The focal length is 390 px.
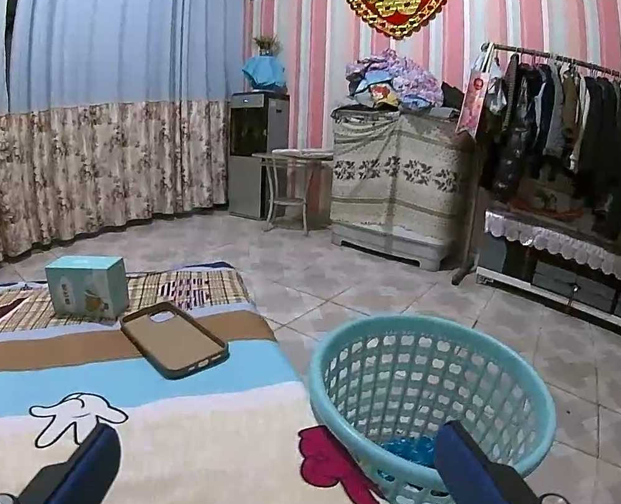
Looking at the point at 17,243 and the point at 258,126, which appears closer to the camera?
the point at 17,243

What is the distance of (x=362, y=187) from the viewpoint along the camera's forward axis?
228.2 cm

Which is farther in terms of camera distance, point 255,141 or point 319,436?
point 255,141

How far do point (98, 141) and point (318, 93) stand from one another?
1668 mm

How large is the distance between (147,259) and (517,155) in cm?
205.2

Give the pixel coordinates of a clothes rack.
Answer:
(616, 139)

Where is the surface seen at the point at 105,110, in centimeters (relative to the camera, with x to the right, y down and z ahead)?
(-139.2, -105.0, 230.2)

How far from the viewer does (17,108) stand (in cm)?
177.1

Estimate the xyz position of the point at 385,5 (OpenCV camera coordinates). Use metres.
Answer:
(0.574, -1.815, 2.349)

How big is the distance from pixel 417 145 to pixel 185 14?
2090mm

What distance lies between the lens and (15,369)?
1.030ft

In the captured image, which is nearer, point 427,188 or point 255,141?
point 427,188

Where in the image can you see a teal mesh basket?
(399, 375)

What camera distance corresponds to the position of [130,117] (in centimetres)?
247.9

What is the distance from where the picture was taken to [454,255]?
227.3cm

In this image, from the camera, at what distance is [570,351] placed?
1.378 m

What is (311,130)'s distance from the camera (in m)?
2.967

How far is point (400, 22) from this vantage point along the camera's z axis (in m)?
2.326

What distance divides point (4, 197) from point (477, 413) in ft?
8.443
